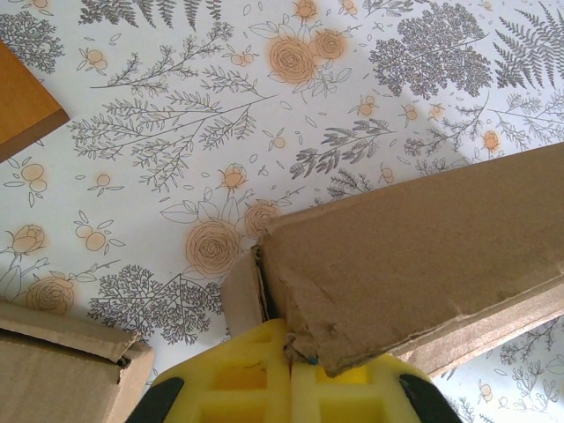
**What is the distance between the camera and the spot at pixel <468, 46>, in millimeters? Use a full sentence.**
The estimated depth of the spot at pixel <468, 46> from the camera is 357 mm.

**distance the spot at pixel <468, 46> and the spot at pixel <90, 387>
(Unit: millimeters) Use a full sentence.**
Measured point to point, the spot at pixel <468, 46> and the spot at pixel <90, 387> are 432 mm apart.

**What distance is there between the spot at pixel <490, 257> and the spot at pixel <381, 129>, in millimeters? Use a full sentence.**
The segment joining the spot at pixel <490, 257> and the spot at pixel <381, 129> has a length of 236 mm.

**The spot at pixel <263, 292> is how far from the camera, in millimeters? Use a full sentence.**
From where the picture was taken, the spot at pixel <263, 292> is about 96 mm away.

**need distance the spot at pixel <78, 99> to the spot at pixel <323, 146>
(Unit: millimeters) Use a full sentence.**
The Euclidean distance from the spot at pixel <78, 99> to the spot at pixel <323, 146> measures 187 mm.

**distance from camera to the spot at pixel <323, 146>, in millimeters? Use a full sentence.**
From where the picture was taken, the spot at pixel <323, 146> is about 288 mm away.

**500 mm: is the spot at pixel <381, 129> farther than that from the camera? True or false?**
False

